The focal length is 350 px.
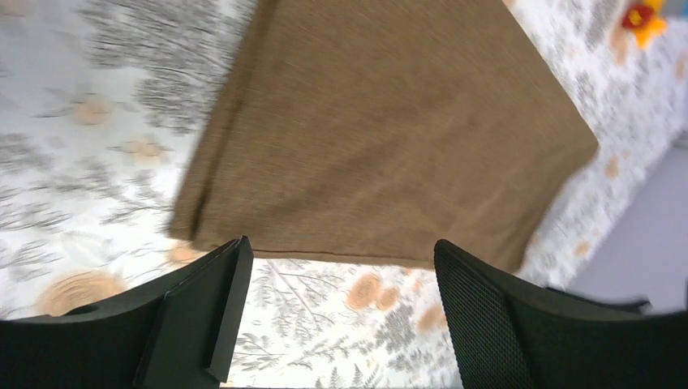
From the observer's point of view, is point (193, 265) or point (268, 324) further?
point (268, 324)

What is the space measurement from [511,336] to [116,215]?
18.6 centimetres

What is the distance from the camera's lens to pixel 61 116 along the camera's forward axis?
149 millimetres

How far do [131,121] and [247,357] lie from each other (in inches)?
7.88

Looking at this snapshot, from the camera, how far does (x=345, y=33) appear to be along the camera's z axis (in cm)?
20.9

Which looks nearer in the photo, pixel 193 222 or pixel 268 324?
pixel 193 222

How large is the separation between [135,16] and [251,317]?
0.665 ft

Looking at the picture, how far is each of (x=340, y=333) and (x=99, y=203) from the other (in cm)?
23.8

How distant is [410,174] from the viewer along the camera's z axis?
0.29 m

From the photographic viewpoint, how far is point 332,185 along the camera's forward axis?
25.2 cm

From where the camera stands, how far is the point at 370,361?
39.0 centimetres

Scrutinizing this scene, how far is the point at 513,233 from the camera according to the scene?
0.47m

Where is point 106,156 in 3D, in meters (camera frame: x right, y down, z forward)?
(-0.114, -0.020, 0.165)

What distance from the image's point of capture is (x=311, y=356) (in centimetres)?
32.4

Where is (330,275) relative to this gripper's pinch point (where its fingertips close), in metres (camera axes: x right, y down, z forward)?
(-0.010, 0.046, 0.143)

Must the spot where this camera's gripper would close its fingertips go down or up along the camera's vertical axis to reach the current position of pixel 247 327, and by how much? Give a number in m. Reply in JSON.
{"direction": "down", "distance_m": 0.079}

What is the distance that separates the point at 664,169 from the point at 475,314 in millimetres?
984

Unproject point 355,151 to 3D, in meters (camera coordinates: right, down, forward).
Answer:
(0.007, -0.033, 0.251)

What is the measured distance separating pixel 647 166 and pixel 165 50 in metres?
0.91

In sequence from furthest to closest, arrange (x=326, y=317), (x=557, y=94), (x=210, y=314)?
(x=557, y=94) > (x=326, y=317) > (x=210, y=314)

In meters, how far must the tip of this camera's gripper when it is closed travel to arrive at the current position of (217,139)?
0.10

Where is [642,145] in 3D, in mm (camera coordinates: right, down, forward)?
(551, -98, 642)

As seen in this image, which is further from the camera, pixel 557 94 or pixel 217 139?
pixel 557 94

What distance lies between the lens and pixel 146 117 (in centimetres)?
16.8

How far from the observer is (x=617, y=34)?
0.41 meters

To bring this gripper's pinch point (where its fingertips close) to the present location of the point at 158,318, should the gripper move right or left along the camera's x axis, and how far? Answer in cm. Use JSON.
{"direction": "left", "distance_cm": 3.9}

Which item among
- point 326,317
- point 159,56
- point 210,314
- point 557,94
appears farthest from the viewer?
point 557,94
